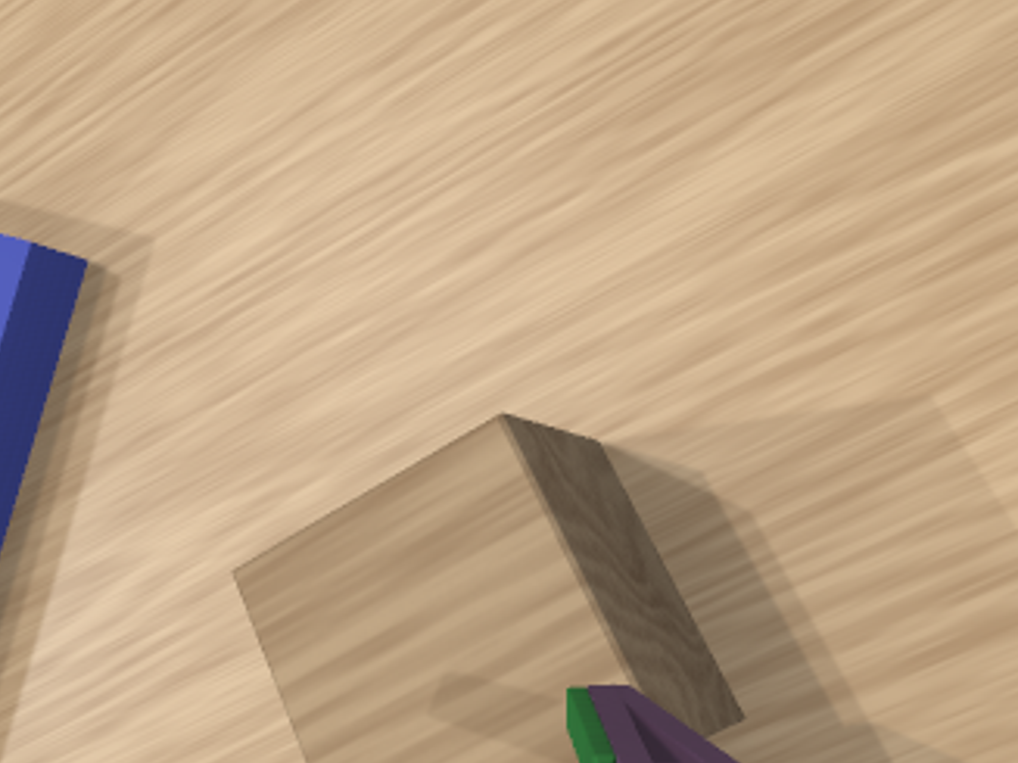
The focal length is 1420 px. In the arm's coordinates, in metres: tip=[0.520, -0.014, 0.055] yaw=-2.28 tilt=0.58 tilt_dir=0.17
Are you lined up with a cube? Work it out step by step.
Cube: at (468, 643)
Spot straight below the gripper: (352, 698)
Offset right in the picture ≈ 0.015 m
Offset up in the picture ≈ 0.005 m
Picture right, in the arm's axes = (cos(yaw), sin(yaw)) = (cos(-2.28), sin(-2.28)) = (-0.651, -0.759)
Picture up, in the arm's axes = (-sin(yaw), cos(yaw)) = (0.759, -0.651)
Move = offset right × picture right + offset up × picture up = 0.015 × (-0.651, -0.759) + 0.005 × (0.759, -0.651) = (-0.006, -0.015) m
New position = tip + move = (0.520, -0.014) + (-0.006, -0.015) = (0.514, -0.029) m
Distance to move = √((-0.006)² + (-0.015)²) = 0.016 m
Lined up (within 0.02 m)? 0.016 < 0.02, so yes
